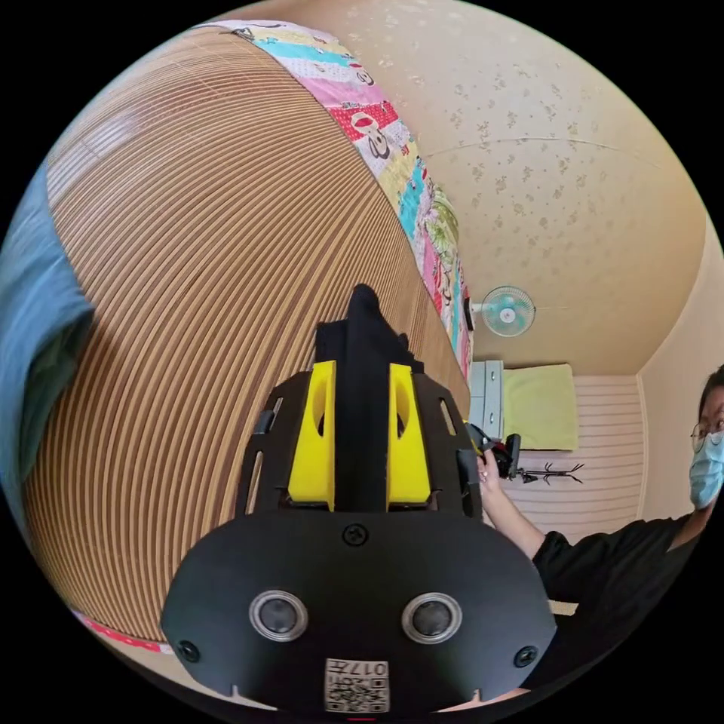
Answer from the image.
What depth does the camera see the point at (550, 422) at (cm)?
roughly 150.7 centimetres
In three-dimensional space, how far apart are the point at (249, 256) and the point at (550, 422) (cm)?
roughly 236.5 centimetres
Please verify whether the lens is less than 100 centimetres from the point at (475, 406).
no
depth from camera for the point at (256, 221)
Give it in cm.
roughly 14.9 centimetres
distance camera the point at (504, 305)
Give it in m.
roughly 1.029 metres
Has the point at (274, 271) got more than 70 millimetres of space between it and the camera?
yes
